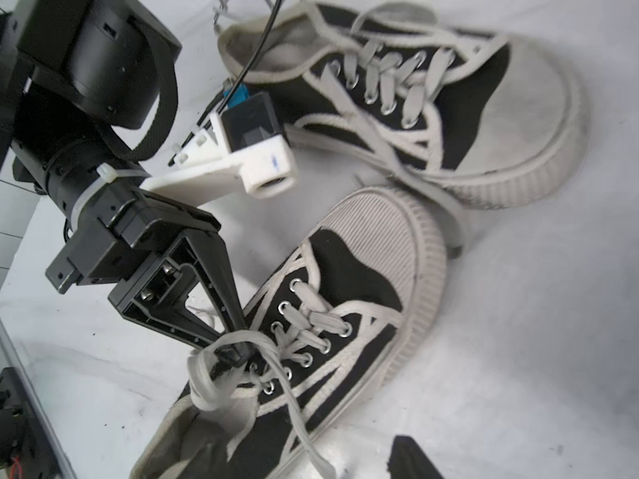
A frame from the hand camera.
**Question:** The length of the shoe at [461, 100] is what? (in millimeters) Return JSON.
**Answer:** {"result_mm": 210}

